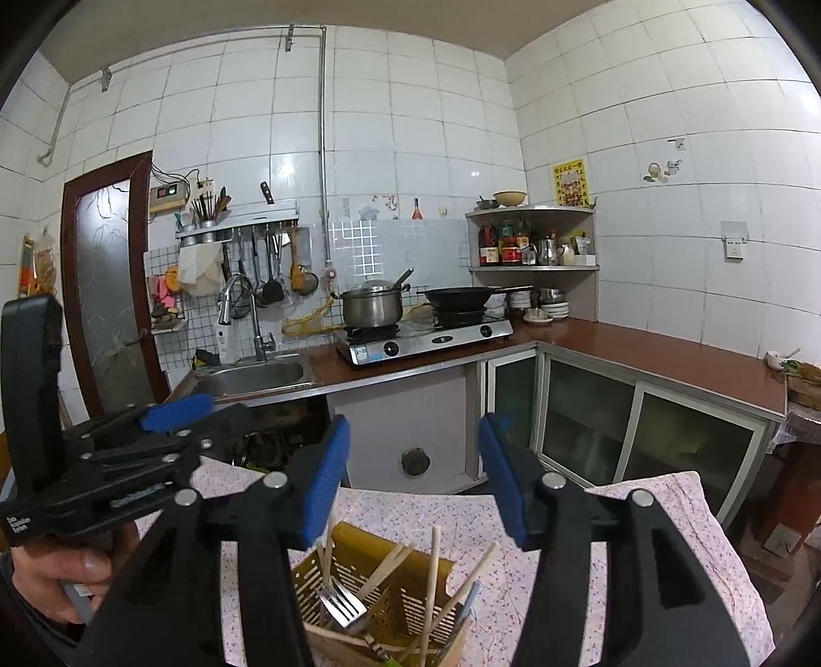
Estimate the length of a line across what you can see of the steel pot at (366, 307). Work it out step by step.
True size ≈ 15.7 cm
Edges: (370, 287), (374, 327)
Size in pixels = √((374 - 370)² + (327 - 287)²) = 40 px
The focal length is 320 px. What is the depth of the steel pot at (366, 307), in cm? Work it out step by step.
Distance from the camera = focal length × true size / size in pixels = 320 × 15.7 / 40 = 125.6 cm
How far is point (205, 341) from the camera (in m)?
1.30
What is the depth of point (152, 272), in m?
1.13
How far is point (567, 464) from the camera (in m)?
1.29
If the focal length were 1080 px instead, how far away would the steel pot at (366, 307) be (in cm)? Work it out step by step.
Distance from the camera = focal length × true size / size in pixels = 1080 × 15.7 / 40 = 423.9 cm
